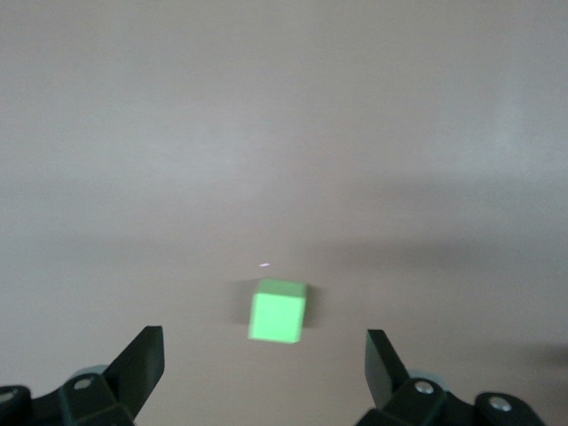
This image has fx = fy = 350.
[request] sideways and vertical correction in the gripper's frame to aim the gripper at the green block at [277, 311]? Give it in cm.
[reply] It's 0.2 centimetres to the left and 7.8 centimetres down in the gripper's frame.
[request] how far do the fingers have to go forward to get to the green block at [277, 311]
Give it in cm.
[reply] It's 25.4 centimetres.
